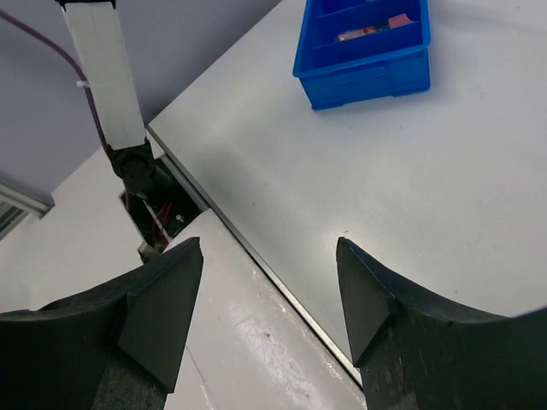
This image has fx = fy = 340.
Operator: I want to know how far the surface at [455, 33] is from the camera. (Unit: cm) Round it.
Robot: approx. 54 centimeters
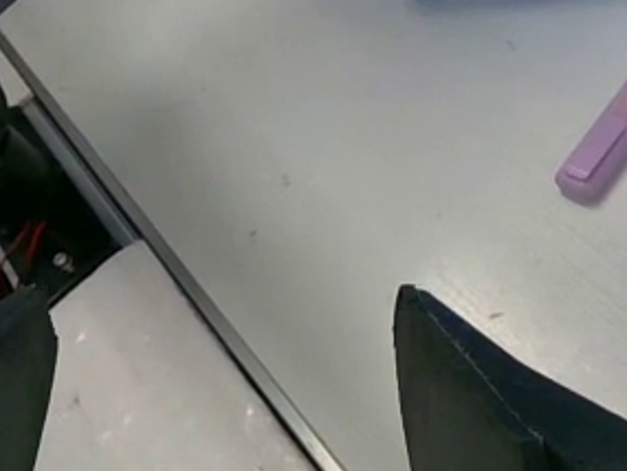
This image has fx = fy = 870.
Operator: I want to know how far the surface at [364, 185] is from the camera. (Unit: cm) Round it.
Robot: approx. 52 centimeters
